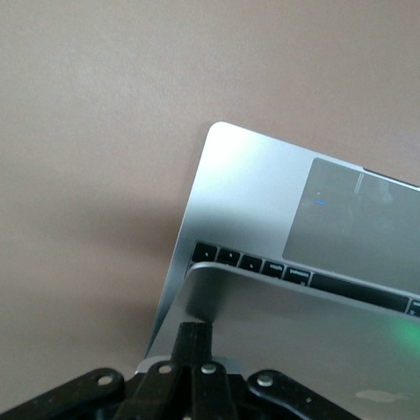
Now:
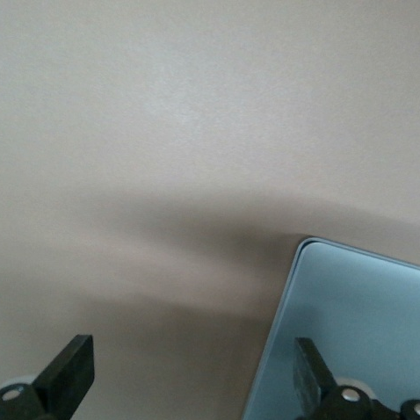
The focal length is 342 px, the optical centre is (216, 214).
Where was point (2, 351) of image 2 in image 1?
out of view
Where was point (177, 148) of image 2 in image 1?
[102, 40]
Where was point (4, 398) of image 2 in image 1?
on the gripper
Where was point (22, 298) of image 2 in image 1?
out of view
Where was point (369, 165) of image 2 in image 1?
[264, 63]
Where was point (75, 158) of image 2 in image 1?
[5, 44]
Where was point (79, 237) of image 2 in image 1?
[10, 120]
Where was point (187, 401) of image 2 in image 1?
[113, 275]
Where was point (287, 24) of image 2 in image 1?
out of view
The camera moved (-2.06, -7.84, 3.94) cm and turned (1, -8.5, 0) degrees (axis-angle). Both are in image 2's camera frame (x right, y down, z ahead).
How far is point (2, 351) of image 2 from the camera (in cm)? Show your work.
Same point in image 1: out of view, so can't triangulate
Depth by eye ≈ 23.8 cm
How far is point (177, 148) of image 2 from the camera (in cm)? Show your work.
Same point in image 1: (102, 40)
Lens distortion: small
With the camera's turn undone = (102, 40) rotated by (-1, 8.5, 0) degrees = (157, 54)
Disparity in y = 54 - 148 = -94 px
Pixels from centre = 54 - 214 = -160 px
Depth = (focal length · move down - pixels from centre · move ahead) / disparity = (342 · (-7.84) - (-160) · 3.94) / (-94) = (-2681.28 - (-630.4)) / (-94) = -2050.88 / (-94) = 21.8 cm
